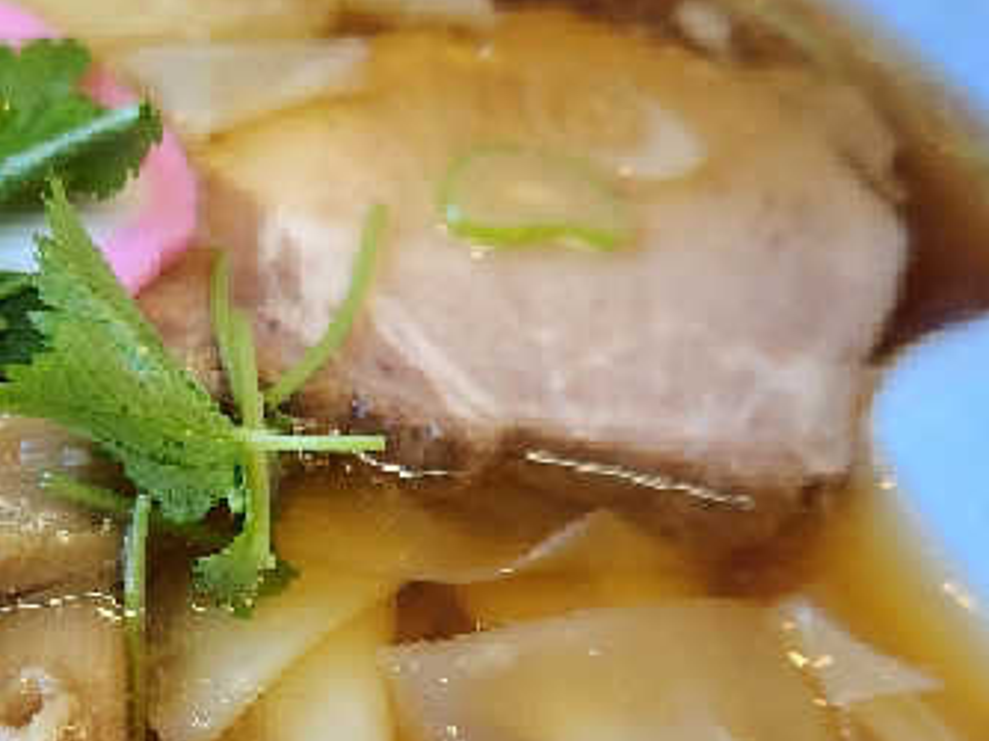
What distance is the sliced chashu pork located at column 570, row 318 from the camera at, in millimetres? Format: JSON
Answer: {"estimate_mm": 268}
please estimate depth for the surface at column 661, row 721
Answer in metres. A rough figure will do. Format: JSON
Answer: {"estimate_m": 0.24}
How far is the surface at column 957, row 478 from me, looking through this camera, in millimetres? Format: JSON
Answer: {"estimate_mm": 260}
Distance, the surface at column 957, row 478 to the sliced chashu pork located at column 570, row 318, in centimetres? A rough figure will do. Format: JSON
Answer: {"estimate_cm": 3}
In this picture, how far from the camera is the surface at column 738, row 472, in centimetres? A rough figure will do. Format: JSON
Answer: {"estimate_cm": 27}
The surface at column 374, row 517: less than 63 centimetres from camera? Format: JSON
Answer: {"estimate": true}
